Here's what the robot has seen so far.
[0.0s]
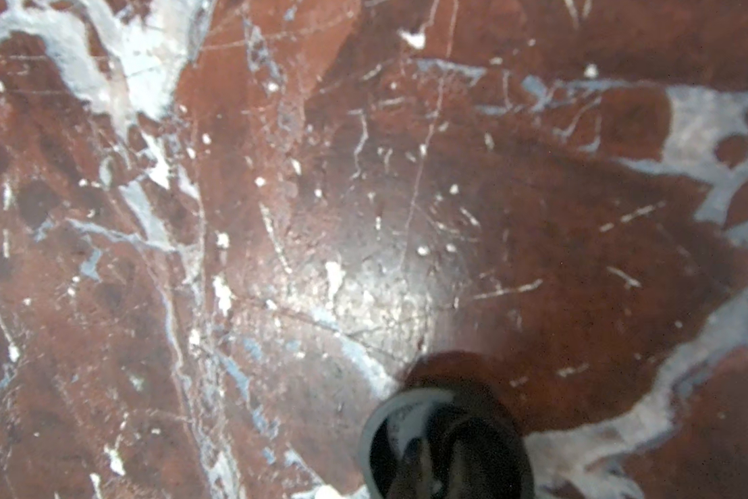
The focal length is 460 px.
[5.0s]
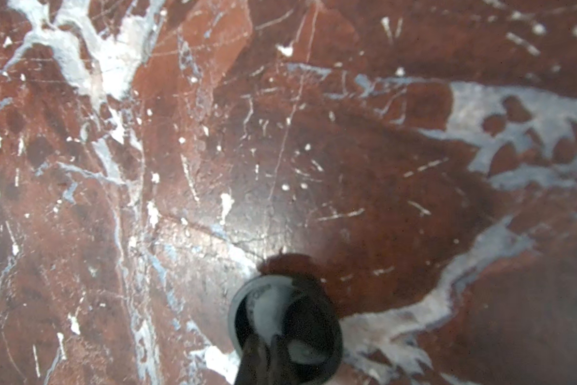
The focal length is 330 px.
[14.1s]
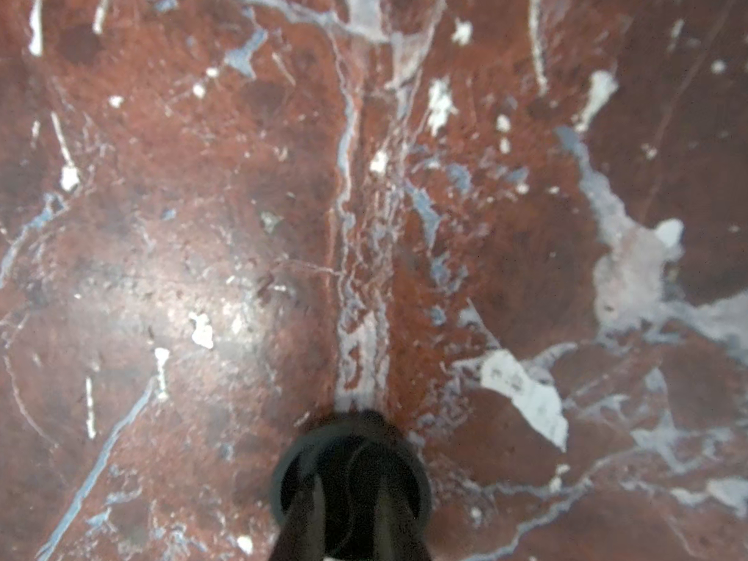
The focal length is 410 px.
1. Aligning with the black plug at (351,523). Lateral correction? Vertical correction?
0.1 centimeters right, 0.5 centimeters down
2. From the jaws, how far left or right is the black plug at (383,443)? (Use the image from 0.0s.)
1.2 centimeters left
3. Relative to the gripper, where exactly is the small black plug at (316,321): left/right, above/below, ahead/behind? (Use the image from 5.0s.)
1.6 centimeters right, 0.1 centimeters up, 0.8 centimeters forward
